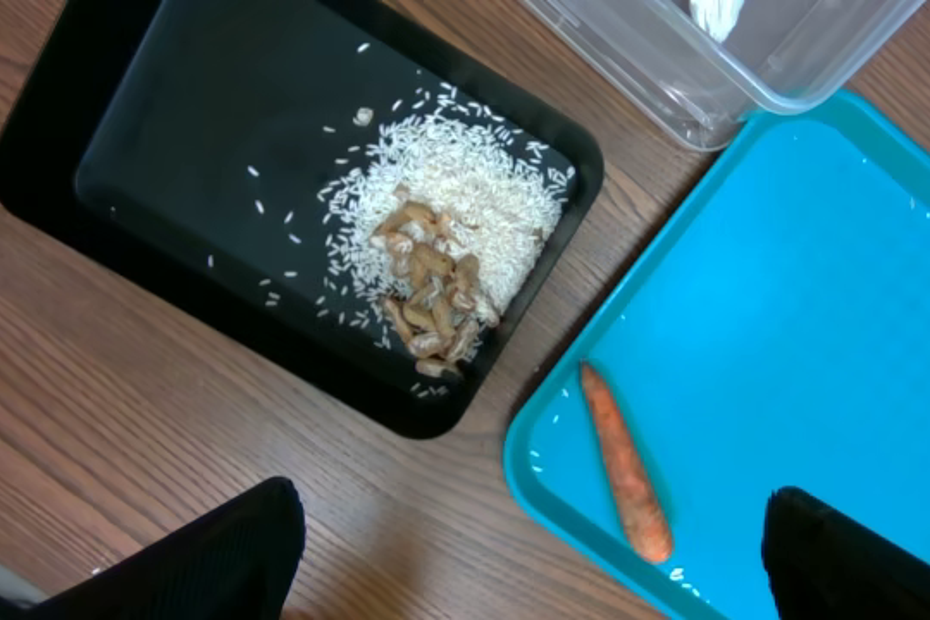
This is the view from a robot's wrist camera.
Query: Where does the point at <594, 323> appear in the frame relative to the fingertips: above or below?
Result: Above.
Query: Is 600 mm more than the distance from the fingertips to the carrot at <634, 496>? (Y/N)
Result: Y.
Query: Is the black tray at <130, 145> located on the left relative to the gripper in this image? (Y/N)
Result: Y.
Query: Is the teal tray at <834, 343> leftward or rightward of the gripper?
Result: Right.
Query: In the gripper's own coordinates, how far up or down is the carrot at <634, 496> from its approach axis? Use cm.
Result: Down by 16.4 cm.
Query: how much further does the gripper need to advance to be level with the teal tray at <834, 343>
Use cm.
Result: 22.4 cm.
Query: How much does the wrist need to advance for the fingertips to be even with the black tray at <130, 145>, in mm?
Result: 251 mm.
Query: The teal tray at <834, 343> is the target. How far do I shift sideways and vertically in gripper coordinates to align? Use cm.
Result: Right by 18.1 cm / down by 9.4 cm.
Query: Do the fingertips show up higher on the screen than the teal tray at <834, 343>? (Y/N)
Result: N.
